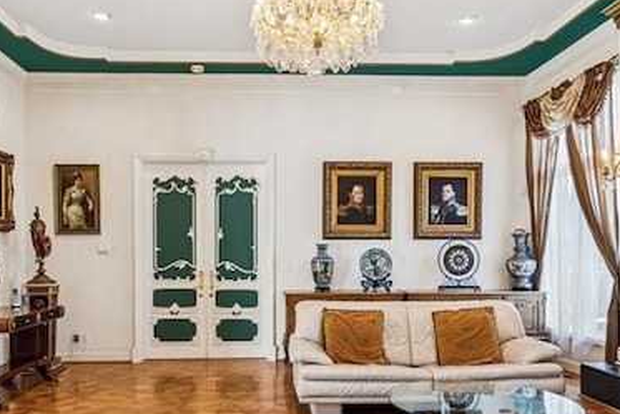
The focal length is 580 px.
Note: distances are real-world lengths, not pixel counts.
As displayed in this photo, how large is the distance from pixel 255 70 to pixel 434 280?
10.3 feet

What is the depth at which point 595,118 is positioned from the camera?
17.6 ft

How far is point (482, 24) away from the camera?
5.54 m

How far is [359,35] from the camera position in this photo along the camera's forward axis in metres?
3.62

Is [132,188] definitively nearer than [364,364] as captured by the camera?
No

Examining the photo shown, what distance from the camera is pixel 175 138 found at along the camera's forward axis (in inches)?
267

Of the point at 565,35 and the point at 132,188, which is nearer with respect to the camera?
the point at 565,35

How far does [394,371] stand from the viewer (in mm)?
4264

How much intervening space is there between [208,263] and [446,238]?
2.81m

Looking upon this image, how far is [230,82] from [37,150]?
92.2 inches

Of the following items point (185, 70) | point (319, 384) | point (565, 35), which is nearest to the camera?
point (319, 384)

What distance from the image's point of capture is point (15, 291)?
6201 millimetres

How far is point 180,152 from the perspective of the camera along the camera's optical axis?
677cm

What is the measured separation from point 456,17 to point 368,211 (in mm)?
2334

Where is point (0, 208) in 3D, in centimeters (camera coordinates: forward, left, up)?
(602, 321, -3)

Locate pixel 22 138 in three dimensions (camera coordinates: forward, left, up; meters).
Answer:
(6.65, 3.26, 0.76)

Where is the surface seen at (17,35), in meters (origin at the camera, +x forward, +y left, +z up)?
(5.55, 2.73, 1.58)

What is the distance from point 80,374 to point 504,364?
4202 millimetres

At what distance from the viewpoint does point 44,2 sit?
198 inches

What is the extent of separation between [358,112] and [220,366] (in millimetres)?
3318

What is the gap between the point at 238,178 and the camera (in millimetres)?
6828

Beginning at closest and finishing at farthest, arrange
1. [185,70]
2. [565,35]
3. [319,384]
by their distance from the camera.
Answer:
[319,384]
[565,35]
[185,70]

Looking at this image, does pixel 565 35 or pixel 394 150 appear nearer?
pixel 565 35
